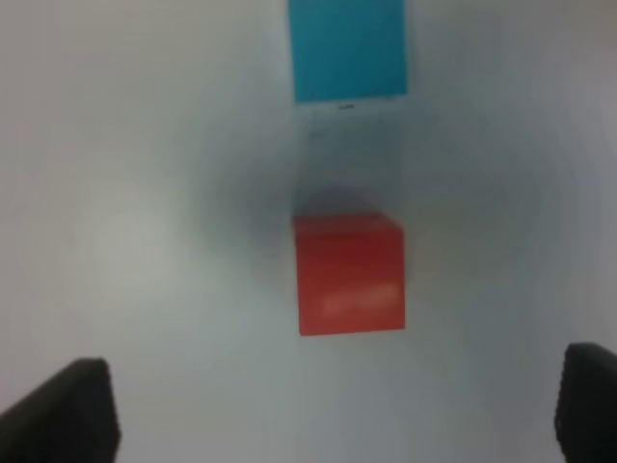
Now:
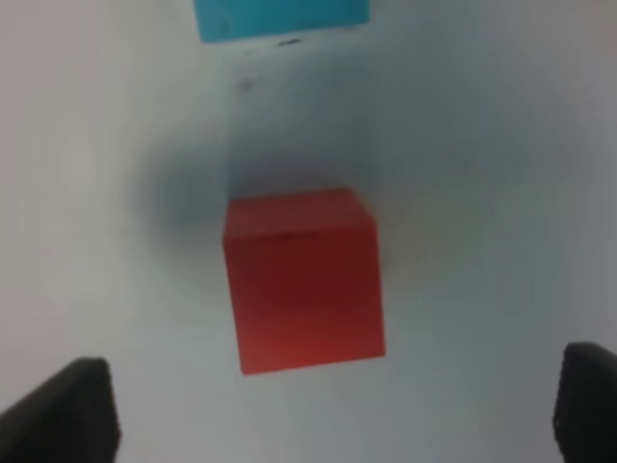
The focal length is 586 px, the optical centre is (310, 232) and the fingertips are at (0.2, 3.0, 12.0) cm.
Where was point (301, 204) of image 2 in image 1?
[347, 221]
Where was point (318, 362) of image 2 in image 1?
[356, 329]
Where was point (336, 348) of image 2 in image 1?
[370, 320]
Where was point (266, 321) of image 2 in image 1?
[321, 295]
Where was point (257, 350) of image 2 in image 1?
[313, 317]
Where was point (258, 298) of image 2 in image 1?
[318, 277]
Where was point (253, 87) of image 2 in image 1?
[319, 138]
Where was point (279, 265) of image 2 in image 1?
[334, 255]
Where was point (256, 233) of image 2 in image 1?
[320, 232]
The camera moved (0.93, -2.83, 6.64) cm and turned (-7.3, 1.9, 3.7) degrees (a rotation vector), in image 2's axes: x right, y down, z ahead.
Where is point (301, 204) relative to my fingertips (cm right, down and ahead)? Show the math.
In image 1: (347, 221)
Lens distortion: small
Without the rotation = (347, 221) rotated by (7.3, -1.9, -3.7) degrees = (325, 144)
Disparity in y = 144 − 204 = -60 px
Pixels from centre = 144 − 232 = -88 px
Depth = (focal length × move down − pixels from centre × move ahead) / disparity = (586 × (-2.83) − (-88) × 6.64) / (-60) = (-1658.38 − (-584.32)) / (-60) = -1074.06 / (-60) = 17.9 cm
Right of the camera = (x − centre x) × depth / focal length = (301 − 310) × 17.9 / 586 = -0.3 cm
Down from the camera = (y − centre y) × depth / focal length = (204 − 232) × 17.9 / 586 = -0.9 cm
From the fingertips = (right, down, depth) − fingertips = (-0.3, -0.9, 17.9) − (0.2, 3.0, 12.0) = (-0.5, -3.9, 5.9) cm
Is that point where the fingertips would close? no
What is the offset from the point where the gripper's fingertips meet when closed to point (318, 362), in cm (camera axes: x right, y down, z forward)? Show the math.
In image 1: (356, 329)
Lens distortion: small
Without the rotation = (356, 329) rotated by (7.3, -1.9, -3.7) degrees = (340, 251)
Disparity in y = 251 − 362 = -111 px
Pixels from centre = 251 − 232 = 19 px
Depth = (focal length × move down − pixels from centre × move ahead) / disparity = (586 × (-2.83) − 19 × 6.64) / (-111) = (-1658.38 − 126.16) / (-111) = -1784.54 / (-111) = 16.1 cm
Right of the camera = (x − centre x) × depth / focal length = (318 − 310) × 16.1 / 586 = 0.2 cm
Down from the camera = (y − centre y) × depth / focal length = (362 − 232) × 16.1 / 586 = 3.6 cm
From the fingertips = (right, down, depth) − fingertips = (0.2, 3.6, 16.1) − (0.2, 3.0, 12.0) = (0.0, 0.6, 4.1) cm
Is that point where the fingertips would close? no
